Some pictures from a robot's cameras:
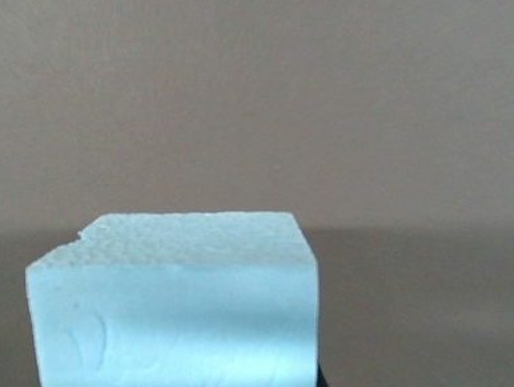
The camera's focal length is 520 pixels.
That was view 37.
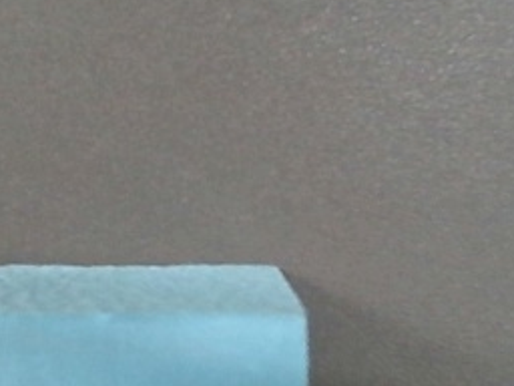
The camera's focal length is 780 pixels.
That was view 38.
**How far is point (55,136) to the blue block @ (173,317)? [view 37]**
15.9 centimeters.

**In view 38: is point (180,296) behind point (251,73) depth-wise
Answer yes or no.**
No.

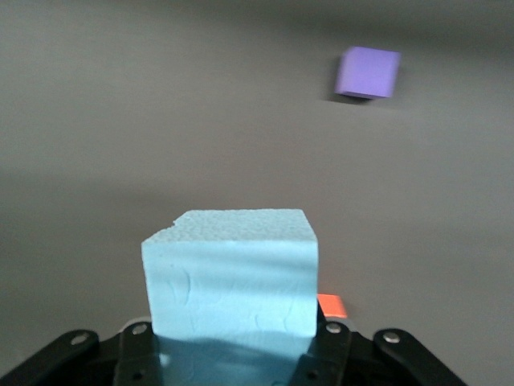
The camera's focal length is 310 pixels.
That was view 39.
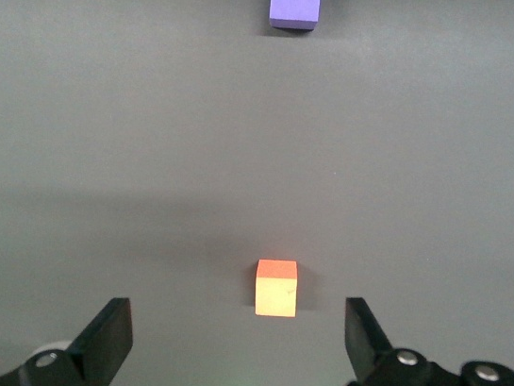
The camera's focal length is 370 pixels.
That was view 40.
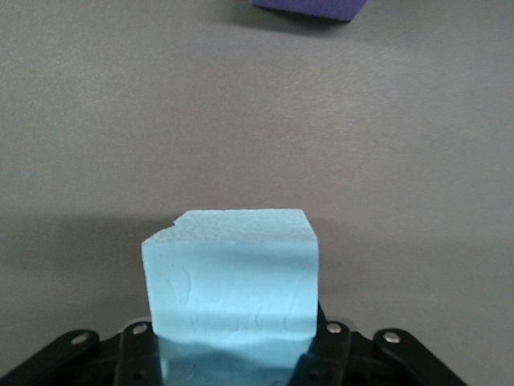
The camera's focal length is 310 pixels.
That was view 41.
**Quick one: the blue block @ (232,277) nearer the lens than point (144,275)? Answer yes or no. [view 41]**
Yes.

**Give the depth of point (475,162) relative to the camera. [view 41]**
20.1 centimeters.

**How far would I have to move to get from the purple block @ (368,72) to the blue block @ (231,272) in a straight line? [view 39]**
41.8 centimeters.

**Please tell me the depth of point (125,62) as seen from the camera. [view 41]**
17.9 centimeters.

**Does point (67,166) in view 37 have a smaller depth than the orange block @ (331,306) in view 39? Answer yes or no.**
Yes.

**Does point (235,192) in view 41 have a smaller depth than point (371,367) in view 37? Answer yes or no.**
Yes.

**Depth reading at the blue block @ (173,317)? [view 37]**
10.4 centimeters.

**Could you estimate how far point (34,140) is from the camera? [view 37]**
23.3 centimeters.

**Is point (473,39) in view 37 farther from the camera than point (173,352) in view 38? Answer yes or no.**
Yes.

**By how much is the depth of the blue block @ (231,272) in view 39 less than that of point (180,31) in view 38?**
6.1 centimeters.

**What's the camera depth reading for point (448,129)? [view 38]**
16.7 centimeters.

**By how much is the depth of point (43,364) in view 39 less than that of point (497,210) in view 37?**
14.5 centimeters.

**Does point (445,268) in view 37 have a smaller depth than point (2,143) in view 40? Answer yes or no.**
Yes.

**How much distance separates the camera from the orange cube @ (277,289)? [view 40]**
54.7 centimeters.

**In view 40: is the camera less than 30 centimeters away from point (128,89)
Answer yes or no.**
No.

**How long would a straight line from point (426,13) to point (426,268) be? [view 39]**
41.9 centimeters.

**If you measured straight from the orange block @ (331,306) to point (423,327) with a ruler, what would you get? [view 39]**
20.0 centimeters.

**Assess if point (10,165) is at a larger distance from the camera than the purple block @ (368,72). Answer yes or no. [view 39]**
Yes.

